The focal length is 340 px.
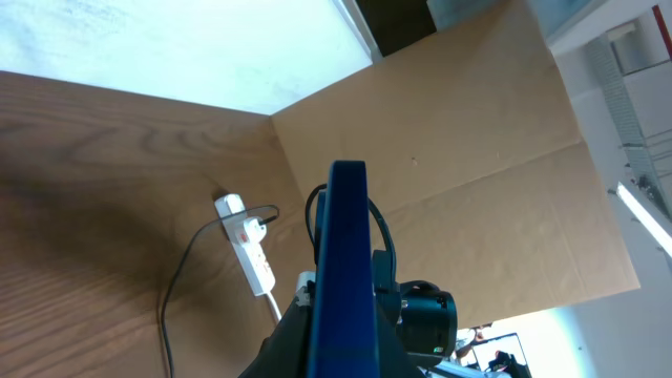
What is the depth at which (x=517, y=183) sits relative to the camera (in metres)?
0.91

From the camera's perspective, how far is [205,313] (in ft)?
1.75

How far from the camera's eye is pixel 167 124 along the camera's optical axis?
0.62 m

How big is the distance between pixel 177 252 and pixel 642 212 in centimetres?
320.1

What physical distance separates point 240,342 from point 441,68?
802 millimetres

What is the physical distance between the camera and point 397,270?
3.396ft

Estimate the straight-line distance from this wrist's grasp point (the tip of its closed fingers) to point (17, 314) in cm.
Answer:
38.7

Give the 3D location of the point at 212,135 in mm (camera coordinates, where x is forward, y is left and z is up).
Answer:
(742, 274, 116)

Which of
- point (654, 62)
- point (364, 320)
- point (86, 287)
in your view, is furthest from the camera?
point (654, 62)

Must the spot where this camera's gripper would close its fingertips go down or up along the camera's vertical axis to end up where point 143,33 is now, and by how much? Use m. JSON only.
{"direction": "up", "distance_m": 0.229}

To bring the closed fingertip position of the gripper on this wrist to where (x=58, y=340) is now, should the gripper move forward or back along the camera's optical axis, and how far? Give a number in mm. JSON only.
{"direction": "forward", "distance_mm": 247}

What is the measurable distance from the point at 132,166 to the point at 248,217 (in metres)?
0.24

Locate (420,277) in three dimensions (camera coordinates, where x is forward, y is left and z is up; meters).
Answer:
(1.020, -0.245, -0.264)

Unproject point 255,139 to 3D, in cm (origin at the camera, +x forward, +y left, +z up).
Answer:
(92.7, 22.5, 13.6)

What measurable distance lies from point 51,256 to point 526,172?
3.181ft

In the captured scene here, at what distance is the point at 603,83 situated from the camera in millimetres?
2793

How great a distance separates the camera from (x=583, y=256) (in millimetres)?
883

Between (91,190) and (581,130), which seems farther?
(581,130)

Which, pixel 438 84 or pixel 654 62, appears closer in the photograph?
pixel 438 84

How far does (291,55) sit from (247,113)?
0.31 meters

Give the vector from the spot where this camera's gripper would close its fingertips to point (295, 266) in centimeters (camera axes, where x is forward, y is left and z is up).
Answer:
(77.7, 10.9, -16.2)

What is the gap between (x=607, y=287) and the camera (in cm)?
87.4

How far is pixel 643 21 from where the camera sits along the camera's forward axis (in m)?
2.37

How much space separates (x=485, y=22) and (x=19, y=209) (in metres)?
0.98

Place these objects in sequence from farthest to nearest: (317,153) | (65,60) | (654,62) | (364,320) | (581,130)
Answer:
(654,62) → (317,153) → (581,130) → (65,60) → (364,320)

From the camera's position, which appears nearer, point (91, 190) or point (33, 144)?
point (33, 144)

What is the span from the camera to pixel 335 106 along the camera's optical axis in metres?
1.01
